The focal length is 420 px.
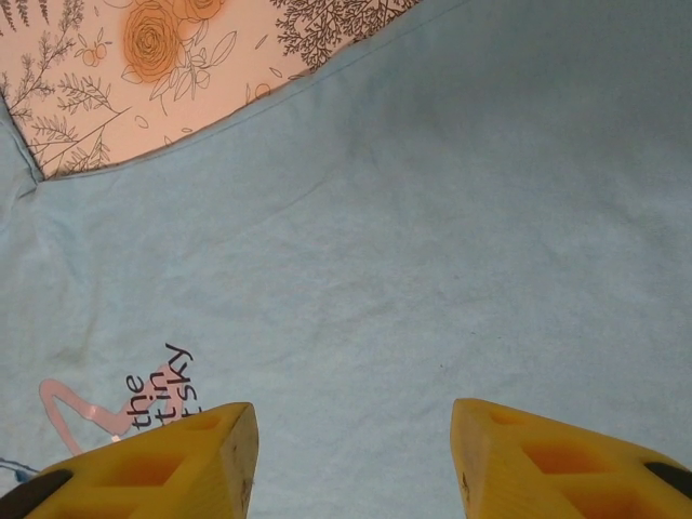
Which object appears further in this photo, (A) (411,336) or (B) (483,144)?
(A) (411,336)

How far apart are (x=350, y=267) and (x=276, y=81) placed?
97 millimetres

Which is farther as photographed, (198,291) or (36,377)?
(36,377)

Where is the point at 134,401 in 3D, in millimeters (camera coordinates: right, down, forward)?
(-137, 91, 267)

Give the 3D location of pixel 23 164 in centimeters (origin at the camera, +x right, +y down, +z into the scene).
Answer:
(-21.6, -6.2, 27.7)

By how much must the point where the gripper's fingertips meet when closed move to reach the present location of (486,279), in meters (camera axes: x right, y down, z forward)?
(0.057, -0.027, 0.086)

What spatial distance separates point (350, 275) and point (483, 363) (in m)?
0.072

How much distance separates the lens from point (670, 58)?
0.480 feet

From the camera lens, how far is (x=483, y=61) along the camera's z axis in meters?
0.168

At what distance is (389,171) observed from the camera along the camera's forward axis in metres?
0.188

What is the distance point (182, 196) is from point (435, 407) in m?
0.171

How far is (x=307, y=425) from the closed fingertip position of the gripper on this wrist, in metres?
0.140

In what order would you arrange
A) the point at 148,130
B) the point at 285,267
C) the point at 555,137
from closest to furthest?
the point at 555,137 → the point at 285,267 → the point at 148,130

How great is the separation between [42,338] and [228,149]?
205 millimetres

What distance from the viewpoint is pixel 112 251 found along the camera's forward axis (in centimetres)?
25.7

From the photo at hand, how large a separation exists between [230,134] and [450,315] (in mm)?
140

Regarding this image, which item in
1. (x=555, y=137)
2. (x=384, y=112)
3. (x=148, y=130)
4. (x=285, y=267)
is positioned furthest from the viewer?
(x=148, y=130)

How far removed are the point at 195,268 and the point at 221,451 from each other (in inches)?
7.03

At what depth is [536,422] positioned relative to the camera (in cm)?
7.7

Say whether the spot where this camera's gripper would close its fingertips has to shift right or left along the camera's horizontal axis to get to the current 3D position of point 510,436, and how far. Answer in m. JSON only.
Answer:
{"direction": "right", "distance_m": 0.026}

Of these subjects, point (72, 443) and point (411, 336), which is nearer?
point (411, 336)

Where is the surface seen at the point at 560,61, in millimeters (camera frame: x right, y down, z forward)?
(80, -75, 159)

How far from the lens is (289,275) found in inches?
8.41

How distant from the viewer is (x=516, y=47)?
0.536ft

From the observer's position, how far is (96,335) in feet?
0.893

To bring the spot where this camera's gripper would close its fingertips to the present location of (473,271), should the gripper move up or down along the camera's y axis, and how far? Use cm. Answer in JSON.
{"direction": "up", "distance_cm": 3.0}

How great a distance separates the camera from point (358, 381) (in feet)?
0.679
